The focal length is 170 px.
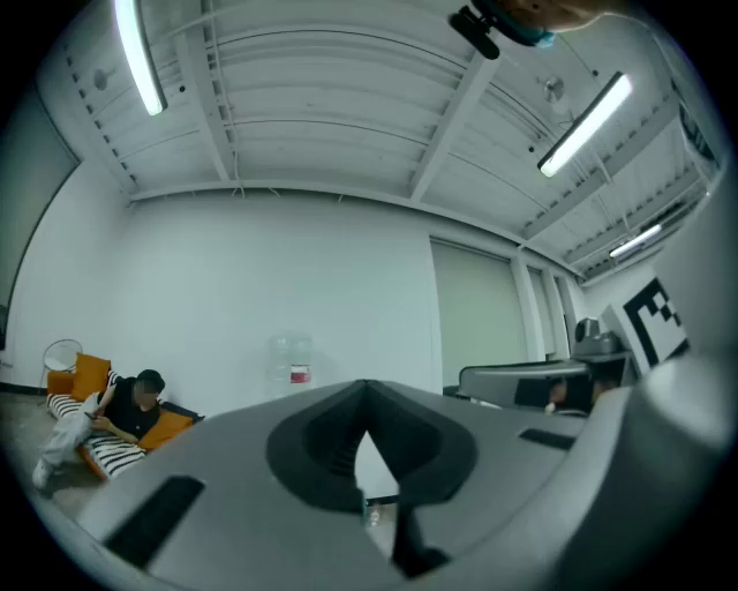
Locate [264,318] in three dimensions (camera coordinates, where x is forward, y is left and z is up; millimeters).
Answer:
(1154, 745, -163)

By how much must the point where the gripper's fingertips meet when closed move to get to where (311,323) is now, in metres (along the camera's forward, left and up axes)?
(1.100, 0.406, -0.150)

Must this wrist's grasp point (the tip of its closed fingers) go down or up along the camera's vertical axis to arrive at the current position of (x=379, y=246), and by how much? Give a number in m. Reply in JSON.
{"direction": "up", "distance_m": 0.502}

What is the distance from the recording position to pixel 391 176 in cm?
153.2

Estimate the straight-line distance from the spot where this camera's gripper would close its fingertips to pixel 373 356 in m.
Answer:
1.176

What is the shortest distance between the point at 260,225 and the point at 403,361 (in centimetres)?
169.6

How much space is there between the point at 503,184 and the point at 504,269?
120.7 centimetres

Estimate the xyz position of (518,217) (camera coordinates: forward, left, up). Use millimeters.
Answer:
(1812, -2056, 1064)

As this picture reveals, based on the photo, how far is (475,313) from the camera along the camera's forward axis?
1730 millimetres

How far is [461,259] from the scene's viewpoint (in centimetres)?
195.7

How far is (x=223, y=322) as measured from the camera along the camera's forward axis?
1074 mm

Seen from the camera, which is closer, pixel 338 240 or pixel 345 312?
pixel 345 312

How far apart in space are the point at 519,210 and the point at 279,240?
111.50 inches

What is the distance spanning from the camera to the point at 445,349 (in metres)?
1.503

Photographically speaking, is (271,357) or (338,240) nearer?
(271,357)

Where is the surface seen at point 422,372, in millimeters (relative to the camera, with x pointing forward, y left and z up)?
(1252, -429, -596)

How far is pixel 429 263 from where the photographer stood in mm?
1605

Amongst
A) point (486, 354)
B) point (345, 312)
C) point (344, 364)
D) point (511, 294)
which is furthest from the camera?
point (511, 294)

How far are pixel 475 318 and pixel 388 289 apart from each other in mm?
1093

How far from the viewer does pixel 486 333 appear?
1.681 metres

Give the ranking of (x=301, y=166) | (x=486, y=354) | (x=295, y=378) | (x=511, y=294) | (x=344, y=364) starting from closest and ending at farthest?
(x=295, y=378)
(x=344, y=364)
(x=301, y=166)
(x=486, y=354)
(x=511, y=294)

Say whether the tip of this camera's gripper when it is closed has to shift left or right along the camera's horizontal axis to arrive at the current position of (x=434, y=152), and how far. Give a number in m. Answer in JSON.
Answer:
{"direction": "right", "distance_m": 0.527}

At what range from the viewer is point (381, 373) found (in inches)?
46.79

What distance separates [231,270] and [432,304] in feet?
5.675

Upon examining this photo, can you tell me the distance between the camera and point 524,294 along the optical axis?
194.6cm

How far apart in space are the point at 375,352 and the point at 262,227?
4.756ft

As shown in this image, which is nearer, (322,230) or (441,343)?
(441,343)
